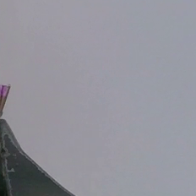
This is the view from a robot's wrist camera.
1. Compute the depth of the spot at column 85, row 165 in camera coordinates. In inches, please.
Roughly 16.5 in.
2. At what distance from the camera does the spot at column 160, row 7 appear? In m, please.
Roughly 0.449 m.
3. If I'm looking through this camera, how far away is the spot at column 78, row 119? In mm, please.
Roughly 433 mm.
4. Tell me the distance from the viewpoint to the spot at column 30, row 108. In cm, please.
Roughly 44.7 cm.
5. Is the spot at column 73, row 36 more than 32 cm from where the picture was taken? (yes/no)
Yes.
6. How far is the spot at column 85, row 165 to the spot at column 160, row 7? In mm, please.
Roughly 202 mm.
